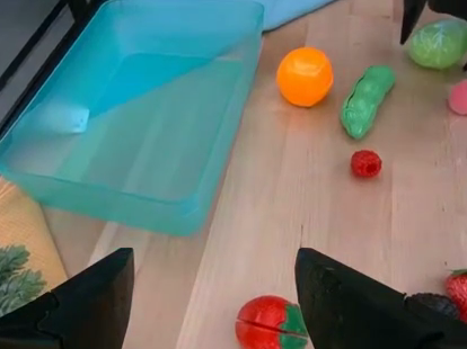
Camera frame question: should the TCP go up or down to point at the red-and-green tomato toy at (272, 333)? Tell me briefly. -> Down.
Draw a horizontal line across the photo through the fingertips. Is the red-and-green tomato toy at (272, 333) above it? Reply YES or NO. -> NO.
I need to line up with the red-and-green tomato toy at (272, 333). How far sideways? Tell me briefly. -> 4.4 centimeters to the right.
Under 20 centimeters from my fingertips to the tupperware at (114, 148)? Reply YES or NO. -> NO
